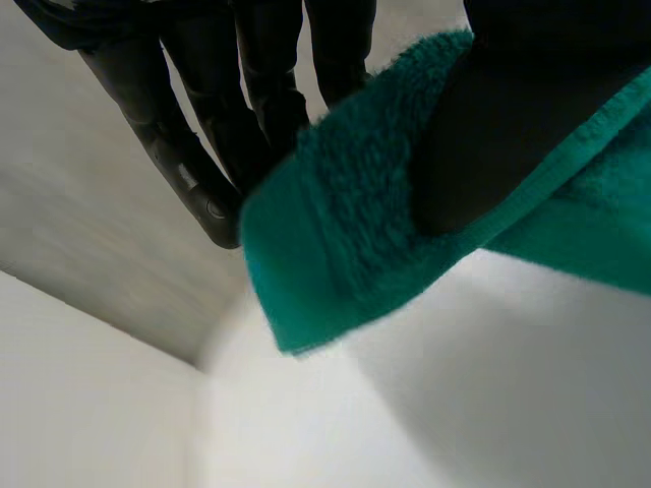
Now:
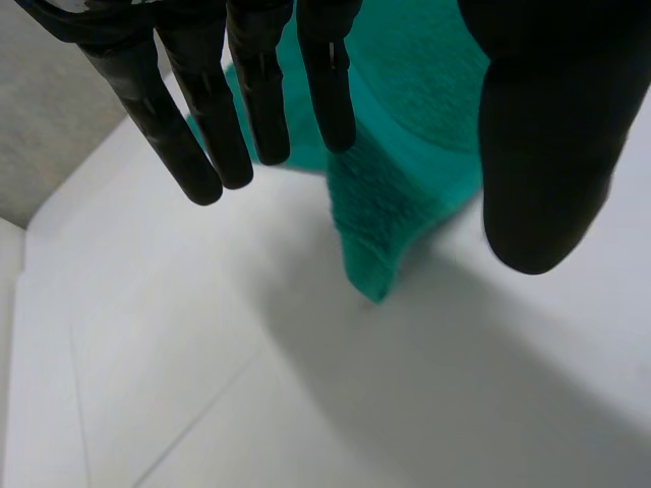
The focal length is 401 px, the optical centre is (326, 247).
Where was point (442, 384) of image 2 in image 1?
out of view
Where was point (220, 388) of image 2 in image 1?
out of view
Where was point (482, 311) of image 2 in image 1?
out of view
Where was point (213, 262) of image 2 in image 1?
out of view
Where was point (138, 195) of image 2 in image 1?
[319, 368]
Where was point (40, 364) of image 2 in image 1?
out of view
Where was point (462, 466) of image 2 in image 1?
out of view
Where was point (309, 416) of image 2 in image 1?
out of view
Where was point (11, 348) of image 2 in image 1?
out of view
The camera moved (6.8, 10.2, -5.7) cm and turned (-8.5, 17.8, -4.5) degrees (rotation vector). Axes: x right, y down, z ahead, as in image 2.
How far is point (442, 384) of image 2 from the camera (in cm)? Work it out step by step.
Match in image 1: out of view, so can't triangulate
Depth by eye: about 16.9 cm
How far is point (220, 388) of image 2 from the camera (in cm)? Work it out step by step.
Match in image 1: out of view, so can't triangulate
Depth by eye: about 22.3 cm
